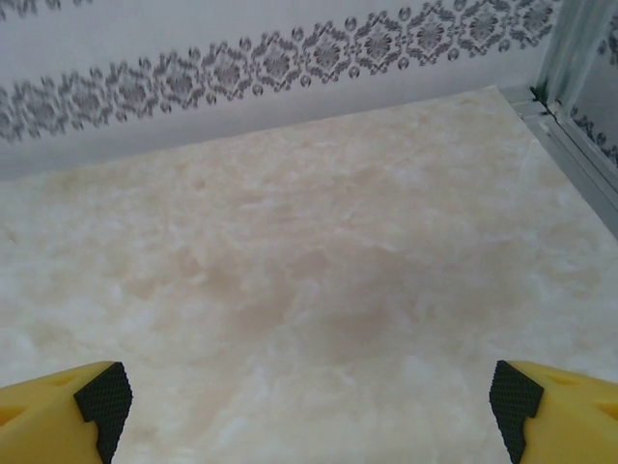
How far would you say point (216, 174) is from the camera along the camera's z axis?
44.3cm

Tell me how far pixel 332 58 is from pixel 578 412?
17.76 inches

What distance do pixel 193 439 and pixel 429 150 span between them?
0.353 metres

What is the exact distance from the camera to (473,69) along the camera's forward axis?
469 mm

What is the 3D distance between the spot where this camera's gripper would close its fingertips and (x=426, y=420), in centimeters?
19.5

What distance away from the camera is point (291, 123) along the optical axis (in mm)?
495

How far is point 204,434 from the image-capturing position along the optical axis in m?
0.264

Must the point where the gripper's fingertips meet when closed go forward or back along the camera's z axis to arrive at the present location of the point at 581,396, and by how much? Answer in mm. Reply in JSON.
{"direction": "back", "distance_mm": 23}

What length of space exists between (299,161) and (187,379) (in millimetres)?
256

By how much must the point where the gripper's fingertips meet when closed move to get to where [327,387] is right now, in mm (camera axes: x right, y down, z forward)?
(13, 73, 180)

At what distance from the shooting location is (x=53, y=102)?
461 millimetres

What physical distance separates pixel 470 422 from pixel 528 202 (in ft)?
0.692

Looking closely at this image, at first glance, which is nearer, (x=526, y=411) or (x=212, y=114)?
(x=526, y=411)

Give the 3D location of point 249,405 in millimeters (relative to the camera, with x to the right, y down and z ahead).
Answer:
(-43, 122, 273)

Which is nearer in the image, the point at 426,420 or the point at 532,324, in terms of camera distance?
the point at 426,420

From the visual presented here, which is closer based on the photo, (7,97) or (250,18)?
(250,18)

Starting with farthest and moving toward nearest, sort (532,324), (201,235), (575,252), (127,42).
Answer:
(127,42), (201,235), (575,252), (532,324)

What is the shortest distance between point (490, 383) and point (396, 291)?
9.4 cm

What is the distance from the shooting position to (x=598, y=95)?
0.420 m

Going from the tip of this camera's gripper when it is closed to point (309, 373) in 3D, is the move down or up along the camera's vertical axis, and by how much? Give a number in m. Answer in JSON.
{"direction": "down", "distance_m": 0.066}

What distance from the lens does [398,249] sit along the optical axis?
339 millimetres

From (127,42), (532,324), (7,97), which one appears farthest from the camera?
(7,97)

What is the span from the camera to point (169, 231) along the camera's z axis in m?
0.396

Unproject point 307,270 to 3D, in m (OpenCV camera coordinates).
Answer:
(-0.001, 0.030, 0.340)

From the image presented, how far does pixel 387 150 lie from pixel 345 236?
0.130 metres

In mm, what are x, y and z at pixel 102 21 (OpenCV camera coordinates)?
(-217, -225, 395)

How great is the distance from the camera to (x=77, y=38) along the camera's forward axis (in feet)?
1.331
